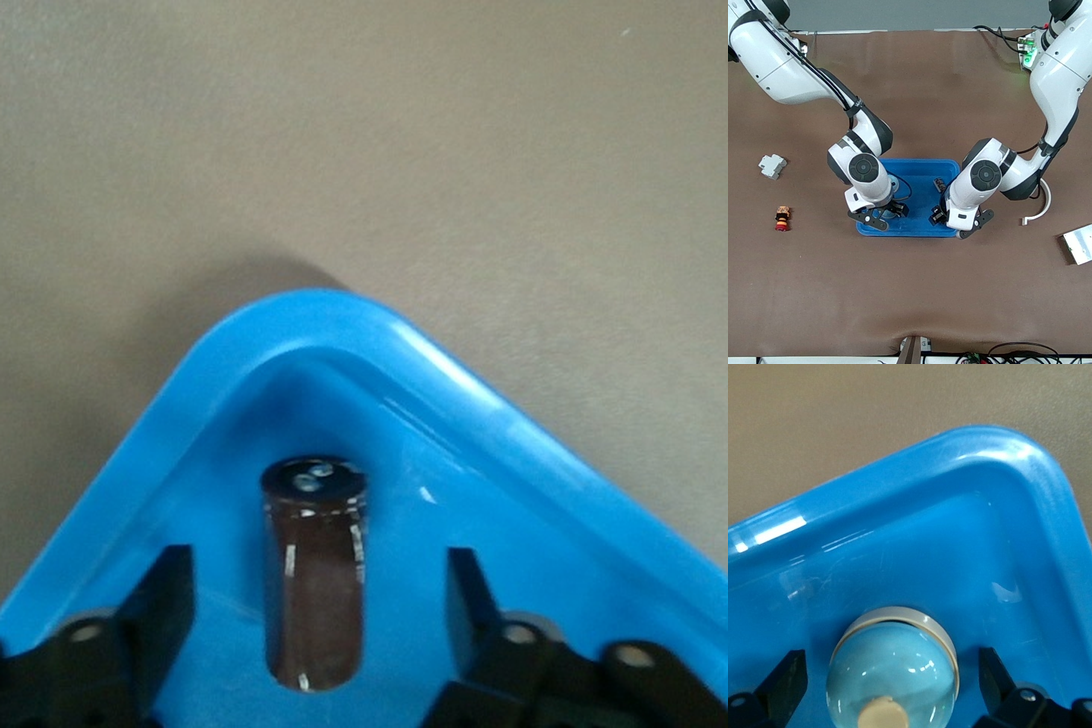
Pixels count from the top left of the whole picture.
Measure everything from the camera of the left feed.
- depth to the tray located at column 502, row 417: 14.6 cm
- the capacitor located at column 314, row 575 length estimate: 6.3 cm
- width across the capacitor located at column 314, row 575: 2.6 cm
